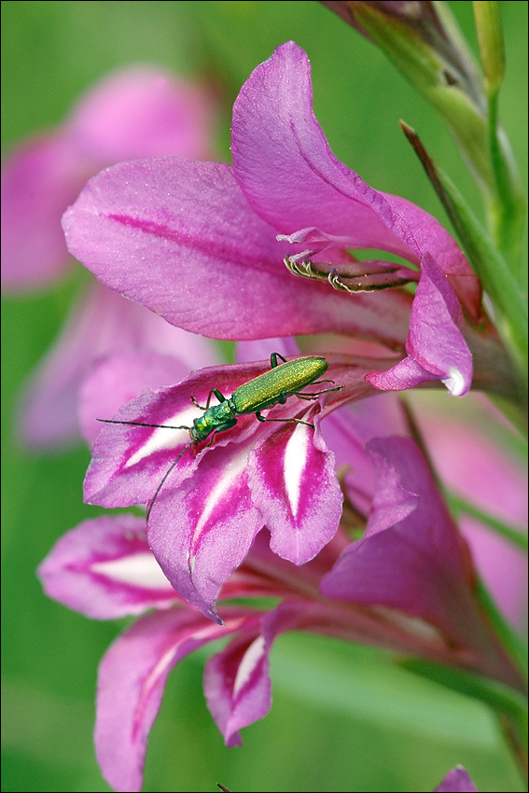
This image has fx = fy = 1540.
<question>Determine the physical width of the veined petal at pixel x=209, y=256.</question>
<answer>1.3 cm</answer>
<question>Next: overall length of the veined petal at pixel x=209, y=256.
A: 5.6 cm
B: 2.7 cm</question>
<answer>B</answer>
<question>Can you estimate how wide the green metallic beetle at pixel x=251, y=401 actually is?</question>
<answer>0.3 cm</answer>
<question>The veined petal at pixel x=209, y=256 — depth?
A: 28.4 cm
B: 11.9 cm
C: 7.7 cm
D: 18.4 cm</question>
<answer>B</answer>
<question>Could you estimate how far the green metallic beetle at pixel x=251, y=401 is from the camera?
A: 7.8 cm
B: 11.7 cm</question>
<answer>B</answer>
